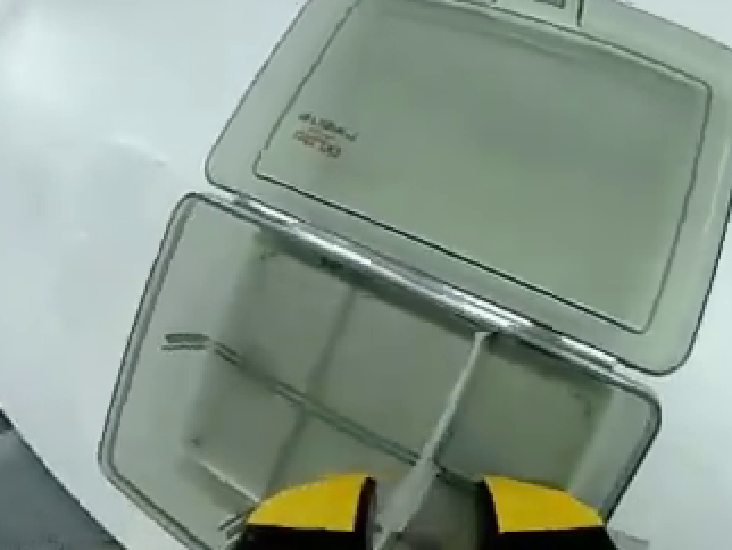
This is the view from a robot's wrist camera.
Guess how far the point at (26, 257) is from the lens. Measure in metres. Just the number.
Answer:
0.256
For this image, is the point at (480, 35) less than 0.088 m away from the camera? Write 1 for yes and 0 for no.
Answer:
0
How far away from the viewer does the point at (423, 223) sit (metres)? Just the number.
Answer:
0.149
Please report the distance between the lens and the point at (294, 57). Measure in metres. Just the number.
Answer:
0.168
